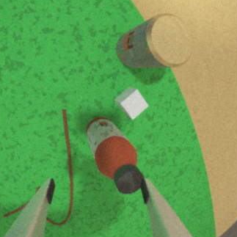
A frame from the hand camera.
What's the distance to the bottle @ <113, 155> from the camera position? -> 181 millimeters
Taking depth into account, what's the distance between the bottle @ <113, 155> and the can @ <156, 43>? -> 131 millimeters
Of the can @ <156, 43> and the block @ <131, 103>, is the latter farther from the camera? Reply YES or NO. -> YES
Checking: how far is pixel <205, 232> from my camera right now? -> 612 millimeters
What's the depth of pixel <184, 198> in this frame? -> 446 millimeters
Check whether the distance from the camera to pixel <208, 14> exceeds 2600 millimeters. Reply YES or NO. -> NO
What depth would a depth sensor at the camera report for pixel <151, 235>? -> 462 millimeters
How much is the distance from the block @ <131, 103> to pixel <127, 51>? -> 82 millimeters
